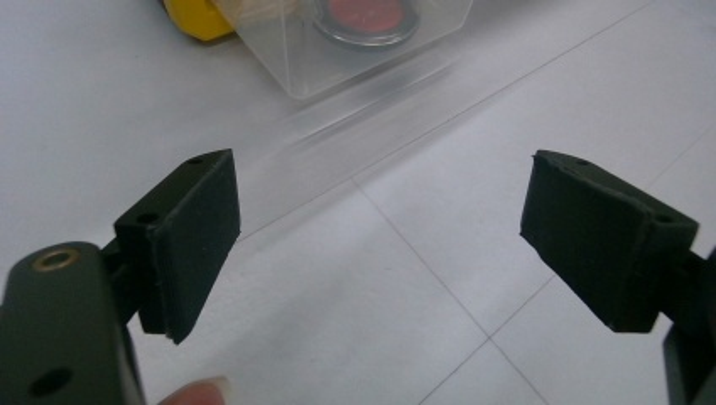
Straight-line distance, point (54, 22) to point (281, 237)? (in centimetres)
20.1
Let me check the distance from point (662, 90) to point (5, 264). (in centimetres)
35.6
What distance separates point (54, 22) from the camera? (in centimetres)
21.7
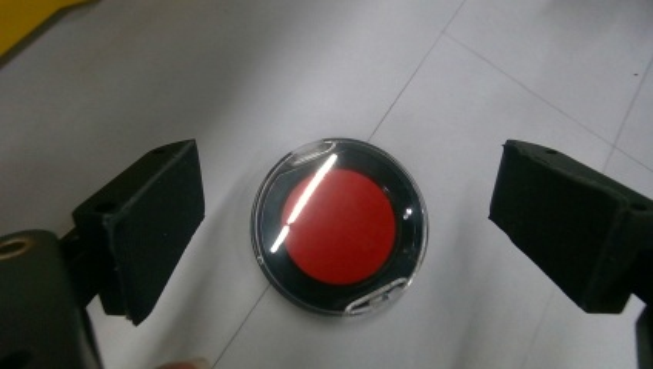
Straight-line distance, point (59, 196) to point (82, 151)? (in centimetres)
1.7
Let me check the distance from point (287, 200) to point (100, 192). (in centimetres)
5.8
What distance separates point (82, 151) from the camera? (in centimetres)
11.8
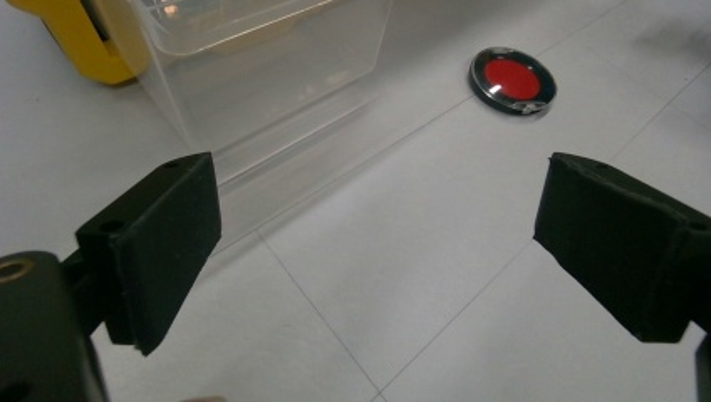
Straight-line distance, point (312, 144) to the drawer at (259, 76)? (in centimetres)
4.7
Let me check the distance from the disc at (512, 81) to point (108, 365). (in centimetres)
27.7
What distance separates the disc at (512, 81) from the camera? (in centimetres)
25.2
